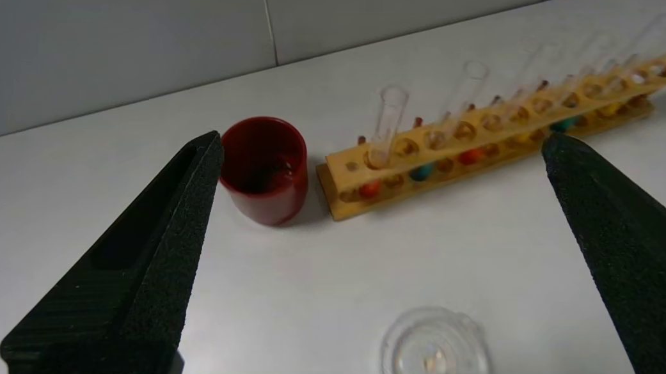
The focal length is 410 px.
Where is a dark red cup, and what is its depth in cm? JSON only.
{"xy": [264, 172], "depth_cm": 45.3}
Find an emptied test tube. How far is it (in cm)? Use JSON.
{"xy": [395, 94], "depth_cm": 52.0}
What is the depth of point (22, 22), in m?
0.368
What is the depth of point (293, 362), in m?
0.369
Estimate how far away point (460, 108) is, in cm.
51.1
